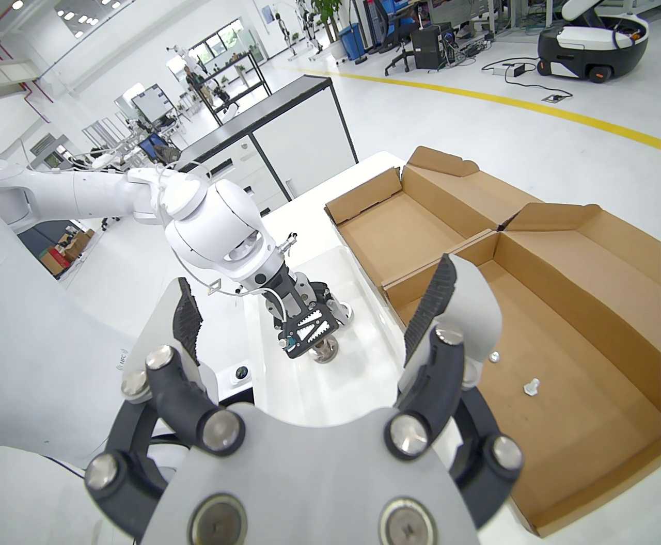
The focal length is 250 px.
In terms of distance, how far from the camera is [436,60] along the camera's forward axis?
9.173 ft

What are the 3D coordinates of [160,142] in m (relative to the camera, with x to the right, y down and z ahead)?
(-2.675, -2.051, 4.165)

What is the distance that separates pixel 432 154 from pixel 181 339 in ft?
2.375

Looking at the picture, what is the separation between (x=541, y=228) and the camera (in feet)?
1.363

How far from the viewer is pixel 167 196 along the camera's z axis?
0.304 m

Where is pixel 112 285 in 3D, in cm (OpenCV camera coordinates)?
(-213.3, 22.3, 254.5)

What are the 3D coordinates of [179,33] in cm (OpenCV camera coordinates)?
(-263.4, -437.4, 447.4)

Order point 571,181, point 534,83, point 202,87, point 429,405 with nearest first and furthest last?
1. point 429,405
2. point 571,181
3. point 534,83
4. point 202,87

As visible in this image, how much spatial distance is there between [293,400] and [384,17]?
4831 mm

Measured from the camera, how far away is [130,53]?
4.425 m

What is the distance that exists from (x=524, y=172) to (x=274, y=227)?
60.74 inches

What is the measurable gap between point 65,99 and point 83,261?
3666 mm

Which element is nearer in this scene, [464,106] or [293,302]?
[293,302]

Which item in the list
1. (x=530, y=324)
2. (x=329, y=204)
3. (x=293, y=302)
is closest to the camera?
(x=293, y=302)

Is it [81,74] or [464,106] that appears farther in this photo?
[81,74]

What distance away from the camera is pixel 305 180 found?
113.9 cm

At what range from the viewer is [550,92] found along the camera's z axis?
5.699 ft

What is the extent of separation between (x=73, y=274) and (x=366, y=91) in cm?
462.8

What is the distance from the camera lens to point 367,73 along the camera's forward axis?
12.316 feet

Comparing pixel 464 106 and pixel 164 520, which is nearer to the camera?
pixel 164 520

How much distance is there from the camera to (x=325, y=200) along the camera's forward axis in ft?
2.568

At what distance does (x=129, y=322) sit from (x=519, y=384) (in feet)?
8.033

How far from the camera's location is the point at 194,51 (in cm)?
465.2
